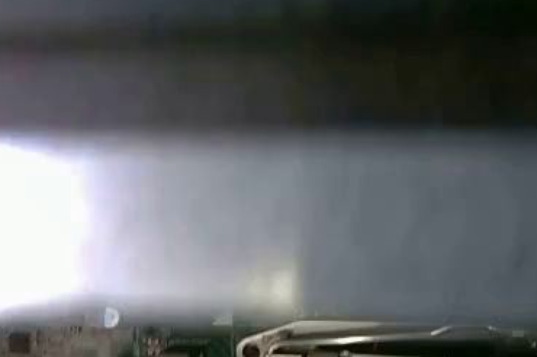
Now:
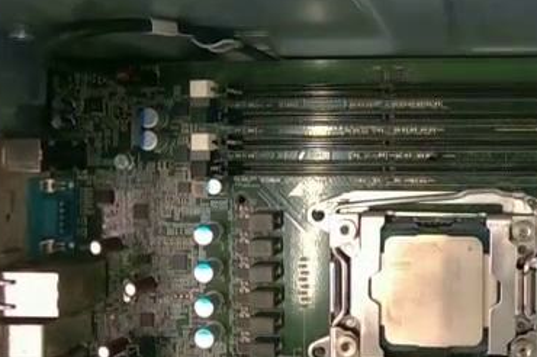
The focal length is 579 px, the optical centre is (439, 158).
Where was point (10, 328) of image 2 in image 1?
out of view
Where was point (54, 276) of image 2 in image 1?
out of view
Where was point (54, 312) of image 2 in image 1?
out of view
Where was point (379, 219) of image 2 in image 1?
out of view
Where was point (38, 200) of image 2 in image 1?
out of view
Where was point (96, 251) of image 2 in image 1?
out of view
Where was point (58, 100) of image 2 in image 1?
out of view
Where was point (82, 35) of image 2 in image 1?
out of view
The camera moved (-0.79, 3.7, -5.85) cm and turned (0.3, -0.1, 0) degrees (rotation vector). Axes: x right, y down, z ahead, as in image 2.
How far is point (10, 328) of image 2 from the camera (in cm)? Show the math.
Same point in image 1: out of view, so can't triangulate
Depth ≈ 21.1 cm
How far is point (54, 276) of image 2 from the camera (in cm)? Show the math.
Same point in image 1: out of view, so can't triangulate
Depth ≈ 20.9 cm
